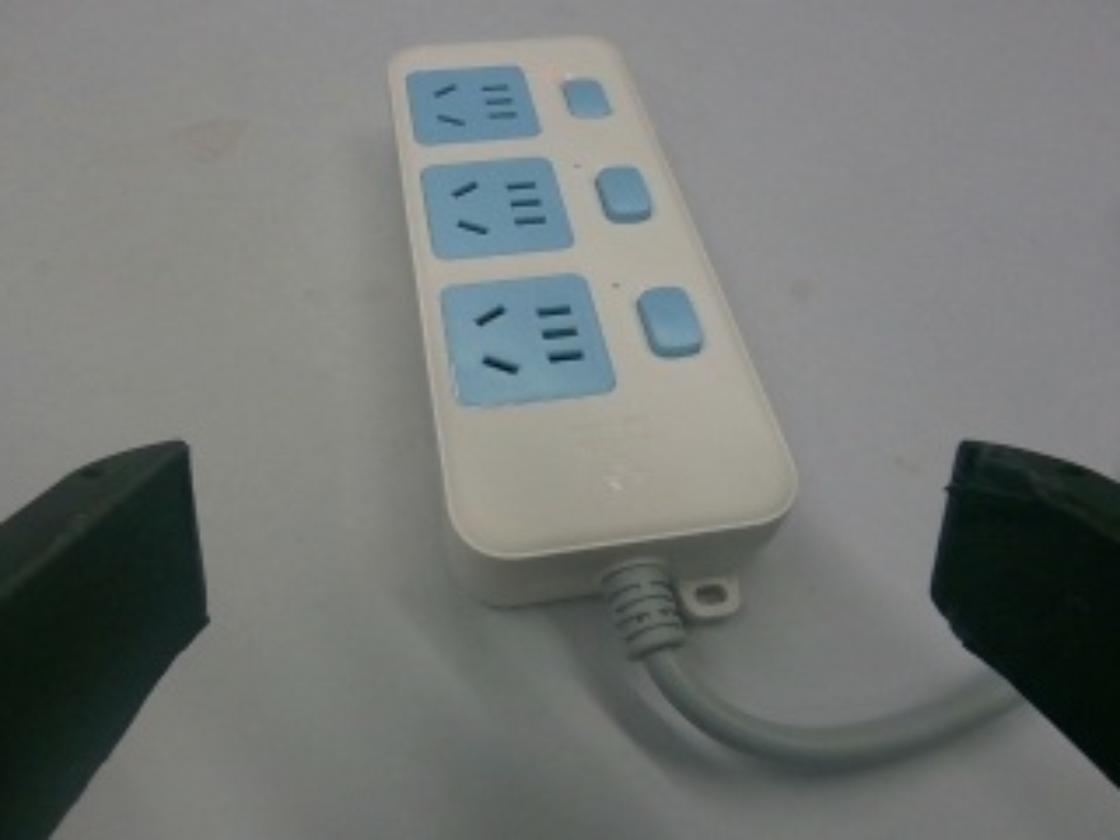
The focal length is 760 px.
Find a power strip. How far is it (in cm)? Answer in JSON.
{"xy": [617, 463], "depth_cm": 15.1}
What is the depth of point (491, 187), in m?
0.19
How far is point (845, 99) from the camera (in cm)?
26.5
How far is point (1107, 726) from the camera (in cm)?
7.2
